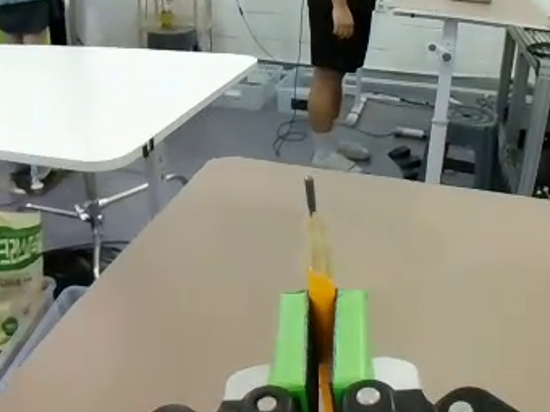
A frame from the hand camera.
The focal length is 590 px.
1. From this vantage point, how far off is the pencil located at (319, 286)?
Close to 0.15 metres.
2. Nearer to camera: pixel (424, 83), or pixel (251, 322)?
Pixel (251, 322).
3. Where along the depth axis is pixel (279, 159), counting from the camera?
The depth is 2.86 metres.
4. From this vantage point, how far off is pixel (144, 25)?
3.67 metres from the camera.
